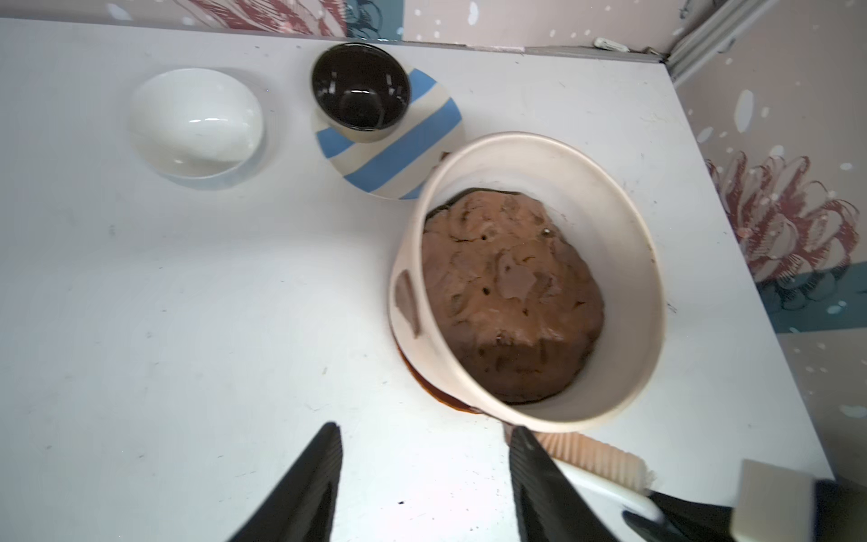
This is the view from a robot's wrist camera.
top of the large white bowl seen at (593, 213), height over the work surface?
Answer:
Approximately 6.8 inches
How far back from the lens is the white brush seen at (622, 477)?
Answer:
Approximately 7.8 inches
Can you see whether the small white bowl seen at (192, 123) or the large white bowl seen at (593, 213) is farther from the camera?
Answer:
The small white bowl
